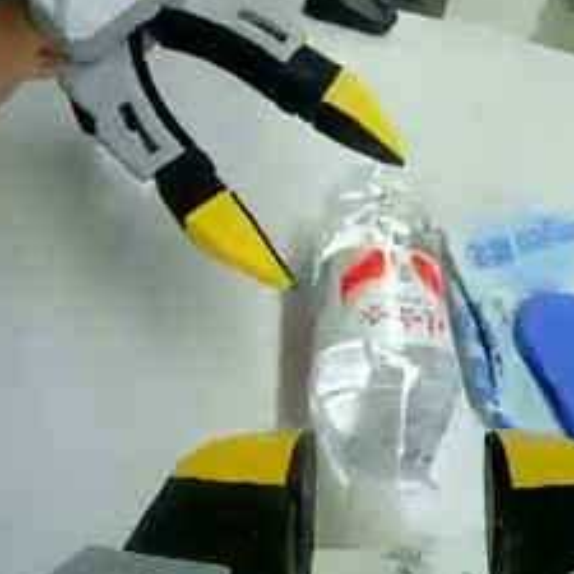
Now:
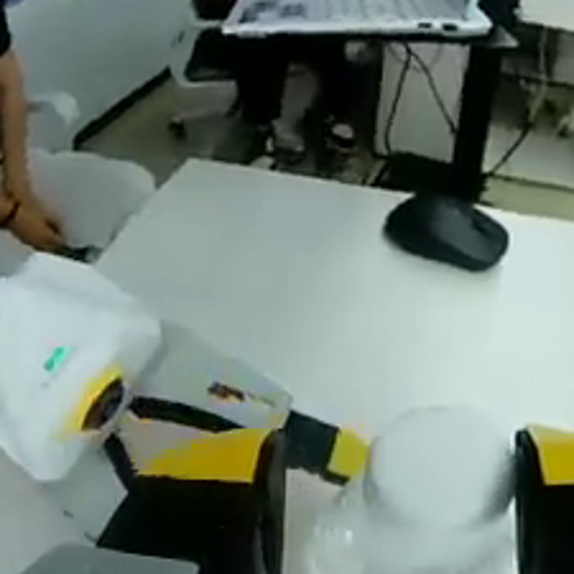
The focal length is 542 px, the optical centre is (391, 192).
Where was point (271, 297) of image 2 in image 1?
hidden
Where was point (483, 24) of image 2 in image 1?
out of view
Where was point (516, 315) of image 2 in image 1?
[410, 60]
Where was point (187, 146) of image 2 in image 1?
hidden
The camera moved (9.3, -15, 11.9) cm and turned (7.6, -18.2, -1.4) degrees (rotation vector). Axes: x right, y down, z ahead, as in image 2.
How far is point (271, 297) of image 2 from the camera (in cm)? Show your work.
Same point in image 1: hidden, so can't triangulate
Estimated depth ≈ 37.6 cm
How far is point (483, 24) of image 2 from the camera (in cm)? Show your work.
Same point in image 1: out of view, so can't triangulate
Estimated depth ≈ 51.8 cm
